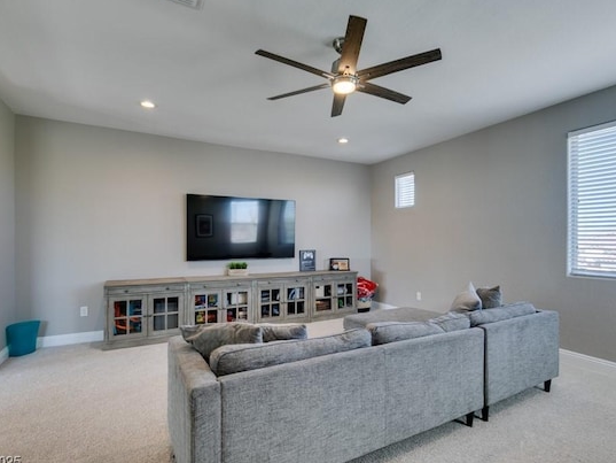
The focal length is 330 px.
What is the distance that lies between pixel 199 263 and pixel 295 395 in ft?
12.2

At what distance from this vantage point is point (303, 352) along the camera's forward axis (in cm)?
172

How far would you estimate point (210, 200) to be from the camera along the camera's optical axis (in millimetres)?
4966

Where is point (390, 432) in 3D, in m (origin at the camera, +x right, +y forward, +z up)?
(0.47, 1.86, -1.15)

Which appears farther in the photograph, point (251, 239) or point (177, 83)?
point (251, 239)

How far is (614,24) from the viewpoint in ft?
6.99

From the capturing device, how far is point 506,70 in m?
2.76

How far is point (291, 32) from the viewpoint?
2.31m

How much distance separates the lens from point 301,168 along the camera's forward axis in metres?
5.75

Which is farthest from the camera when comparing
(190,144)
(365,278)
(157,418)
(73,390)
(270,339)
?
(365,278)

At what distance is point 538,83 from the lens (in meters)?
2.99

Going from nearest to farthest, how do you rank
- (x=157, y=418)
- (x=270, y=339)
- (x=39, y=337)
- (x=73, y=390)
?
1. (x=270, y=339)
2. (x=157, y=418)
3. (x=73, y=390)
4. (x=39, y=337)

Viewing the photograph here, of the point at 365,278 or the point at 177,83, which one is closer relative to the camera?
the point at 177,83

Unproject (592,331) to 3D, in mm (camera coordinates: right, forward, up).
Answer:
(2863, 3176, -1004)

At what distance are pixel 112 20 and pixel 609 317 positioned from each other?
191 inches

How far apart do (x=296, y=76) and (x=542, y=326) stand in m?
2.95

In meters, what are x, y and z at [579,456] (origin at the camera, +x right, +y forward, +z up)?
(1.63, 1.90, -1.35)

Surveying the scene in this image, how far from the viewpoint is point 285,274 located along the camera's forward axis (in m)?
5.25

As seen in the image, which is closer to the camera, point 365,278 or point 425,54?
point 425,54

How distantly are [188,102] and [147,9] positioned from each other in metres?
1.45

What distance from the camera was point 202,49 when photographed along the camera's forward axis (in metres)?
2.57

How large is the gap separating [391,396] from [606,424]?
5.58ft

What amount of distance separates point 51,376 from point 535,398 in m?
4.35
